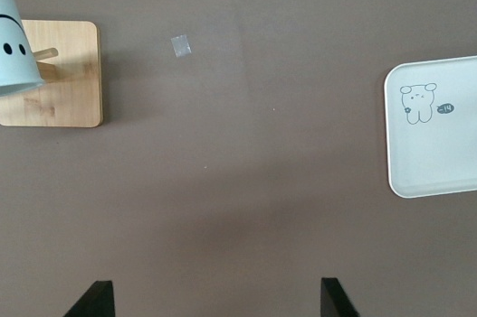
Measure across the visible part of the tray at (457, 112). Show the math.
True size ≈ 21.8 cm
Opposite edges: (452, 59), (466, 189)
Size in the image = √((466 − 452)² + (189 − 59)²) = 131 px
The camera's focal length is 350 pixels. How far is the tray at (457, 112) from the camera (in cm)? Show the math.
Depth = focal length × true size / size in the image = 350 × 21.8 / 131 = 58.2 cm
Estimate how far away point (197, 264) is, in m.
0.60
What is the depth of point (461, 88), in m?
0.56
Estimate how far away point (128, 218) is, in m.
0.58
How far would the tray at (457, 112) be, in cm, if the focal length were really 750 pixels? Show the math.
Depth = focal length × true size / size in the image = 750 × 21.8 / 131 = 124.8 cm
